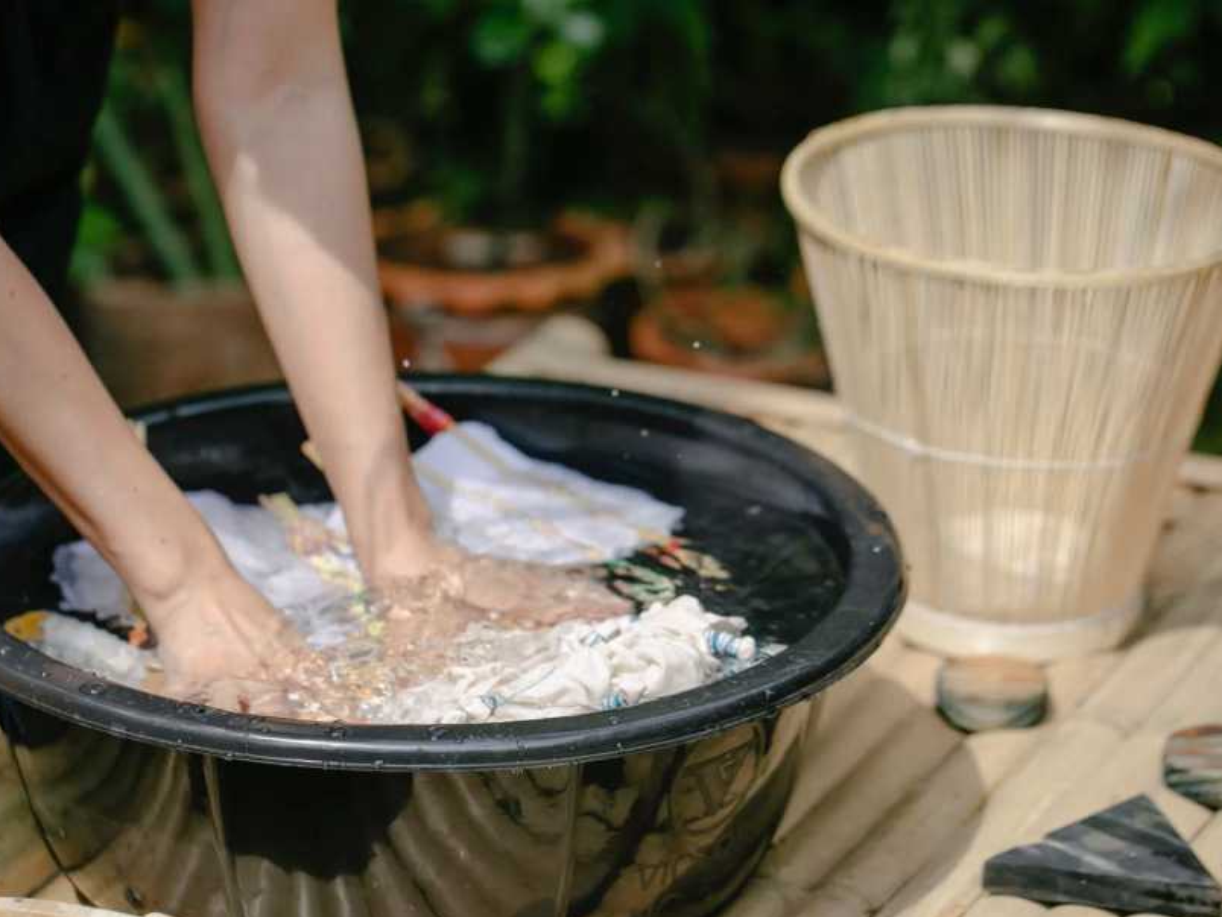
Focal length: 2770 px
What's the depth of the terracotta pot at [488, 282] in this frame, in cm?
about 247.0 cm
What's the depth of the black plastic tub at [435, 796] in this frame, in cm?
about 125.9 cm
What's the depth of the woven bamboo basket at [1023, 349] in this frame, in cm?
about 159.1 cm
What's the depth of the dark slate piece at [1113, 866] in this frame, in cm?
about 143.3 cm
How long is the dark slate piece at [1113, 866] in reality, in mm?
about 117 mm
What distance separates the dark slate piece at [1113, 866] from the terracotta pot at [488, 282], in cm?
about 116.0 cm
